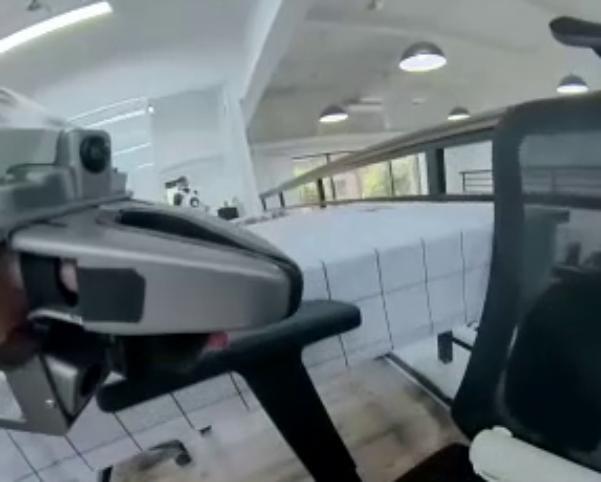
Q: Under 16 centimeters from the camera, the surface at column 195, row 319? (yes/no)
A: yes
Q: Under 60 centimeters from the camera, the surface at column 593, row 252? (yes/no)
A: yes
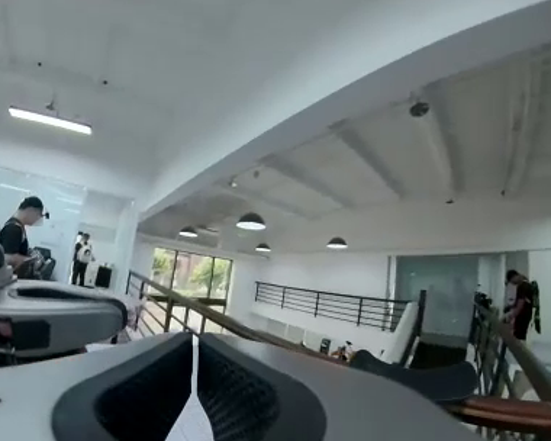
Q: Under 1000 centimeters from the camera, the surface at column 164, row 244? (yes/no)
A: yes
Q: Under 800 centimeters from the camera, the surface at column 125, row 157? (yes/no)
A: yes
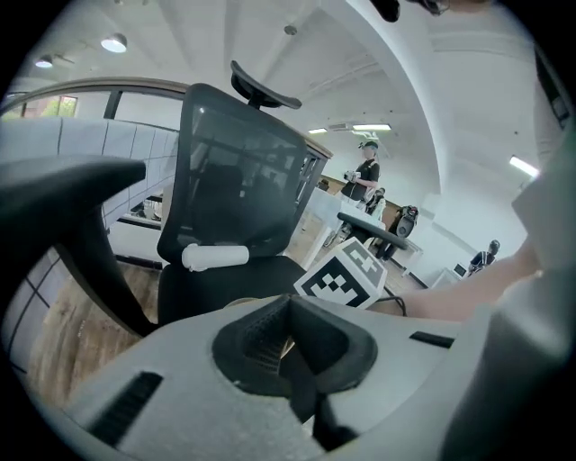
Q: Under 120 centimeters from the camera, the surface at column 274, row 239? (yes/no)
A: yes
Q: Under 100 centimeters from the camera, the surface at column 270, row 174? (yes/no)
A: yes
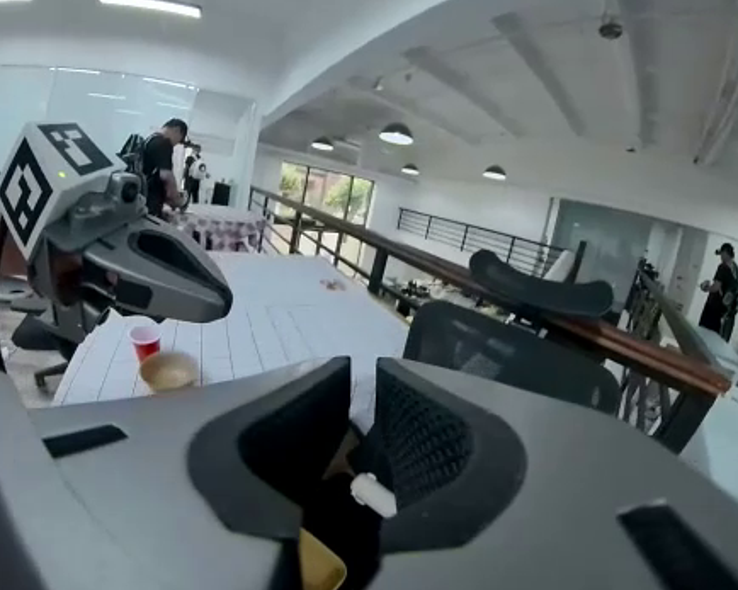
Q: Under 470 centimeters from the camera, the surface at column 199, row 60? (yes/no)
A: yes
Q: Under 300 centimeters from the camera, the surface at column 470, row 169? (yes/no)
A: no
